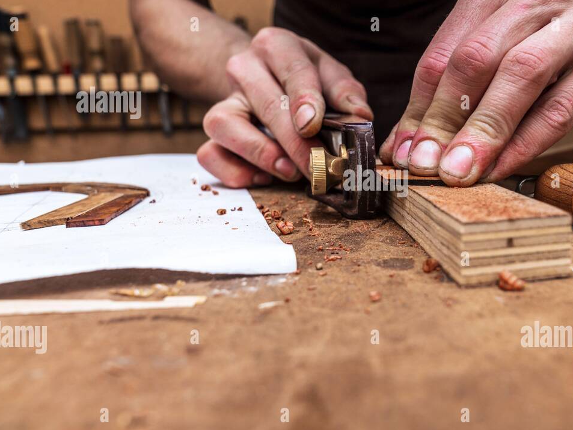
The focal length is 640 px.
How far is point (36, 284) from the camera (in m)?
0.281
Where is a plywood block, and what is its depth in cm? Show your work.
Location: (484, 231)
Opposite edges: (388, 208), (570, 252)
Size in pixels = sqrt((570 - 388)^2 + (252 - 208)^2) = 187 px
Actual size: about 8.2 cm
Depth = focal length * actual size / size in pixels = 640 * 8.2 / 187 = 28.1 cm
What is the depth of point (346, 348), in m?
0.235
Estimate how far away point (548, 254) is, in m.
0.281
